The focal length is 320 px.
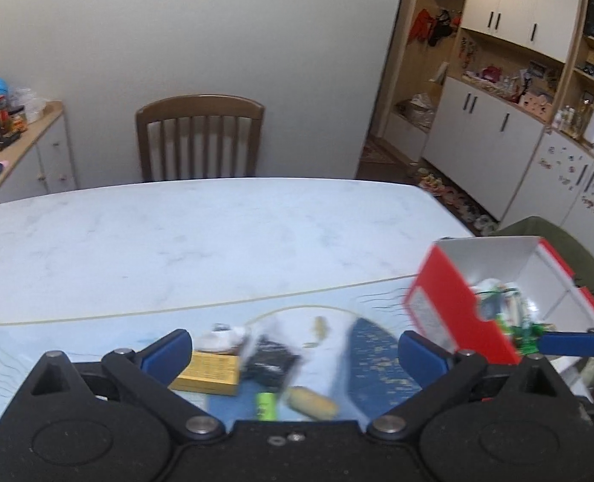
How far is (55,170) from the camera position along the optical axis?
81.2 centimetres

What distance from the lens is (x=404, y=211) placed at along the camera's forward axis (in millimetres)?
617

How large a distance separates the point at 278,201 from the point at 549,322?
53.7 cm

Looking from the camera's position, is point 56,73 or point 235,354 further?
point 56,73

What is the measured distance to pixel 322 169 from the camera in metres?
1.465

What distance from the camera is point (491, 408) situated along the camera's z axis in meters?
0.056

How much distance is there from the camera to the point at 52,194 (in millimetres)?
485

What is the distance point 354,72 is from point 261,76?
1.300 ft

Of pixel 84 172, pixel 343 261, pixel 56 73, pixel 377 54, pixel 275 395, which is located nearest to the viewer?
pixel 275 395

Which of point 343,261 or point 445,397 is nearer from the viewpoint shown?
point 445,397

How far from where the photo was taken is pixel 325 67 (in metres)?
1.143

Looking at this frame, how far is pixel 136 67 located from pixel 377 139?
2.674 meters

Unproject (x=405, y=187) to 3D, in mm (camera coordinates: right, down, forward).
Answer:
(252, -127, 706)

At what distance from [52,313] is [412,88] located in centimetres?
324.7

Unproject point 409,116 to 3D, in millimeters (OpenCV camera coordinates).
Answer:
(1057, -1184, 2711)

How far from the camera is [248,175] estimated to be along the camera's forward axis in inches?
46.88

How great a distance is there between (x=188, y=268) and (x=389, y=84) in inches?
121.79

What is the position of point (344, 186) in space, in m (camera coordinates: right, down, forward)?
(0.099, -0.114, 0.651)

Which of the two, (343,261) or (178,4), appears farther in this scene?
(178,4)

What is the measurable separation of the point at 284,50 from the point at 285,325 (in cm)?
107.5

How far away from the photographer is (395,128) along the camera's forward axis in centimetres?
291.8

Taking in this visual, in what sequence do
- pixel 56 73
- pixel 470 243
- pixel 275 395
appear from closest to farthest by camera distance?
1. pixel 275 395
2. pixel 470 243
3. pixel 56 73

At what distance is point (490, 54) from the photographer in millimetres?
1978
